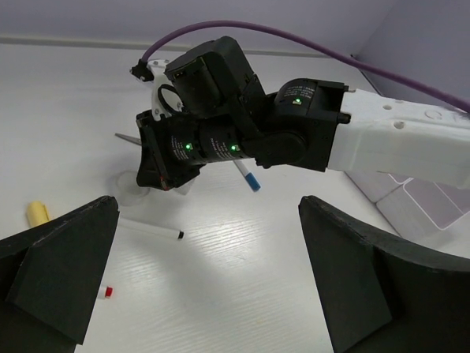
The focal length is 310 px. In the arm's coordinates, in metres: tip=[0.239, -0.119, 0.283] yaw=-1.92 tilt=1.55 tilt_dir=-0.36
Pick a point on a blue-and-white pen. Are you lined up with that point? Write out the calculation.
Blue-and-white pen: pixel (248, 175)
Spot straight below the gripper: (148, 321)
Gap right in the picture ≈ 0.136 m
Gap up in the picture ≈ 0.232 m
Picture right, in the arm's axes = (cos(yaw), sin(yaw)) = (cos(-1.92), sin(-1.92)) = (-0.342, -0.940)
Picture up, in the arm's axes = (-sin(yaw), cos(yaw)) = (0.940, -0.342)
Move = gap right * picture right + gap up * picture up = 0.136 * (-0.342, -0.940) + 0.232 * (0.940, -0.342) = (0.172, -0.207) m
Target = tip + move = (0.239, -0.119) + (0.172, -0.207) = (0.411, -0.326) m
Distance to move = sqrt(0.172^2 + (-0.207)^2) = 0.269 m
Lined up (within 0.02 m)? 0.269 >= 0.02, so no
